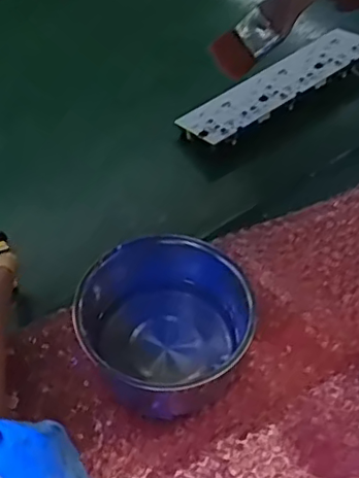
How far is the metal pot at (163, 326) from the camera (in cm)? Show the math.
Edges: (163, 234), (163, 419)
Real span ≈ 13.1 cm
Apparent span = 419 - 234 = 185 px
Focal length ≈ 620 px
Depth = focal length × real span / apparent span = 620 × 13.1 / 185 = 43.9 cm
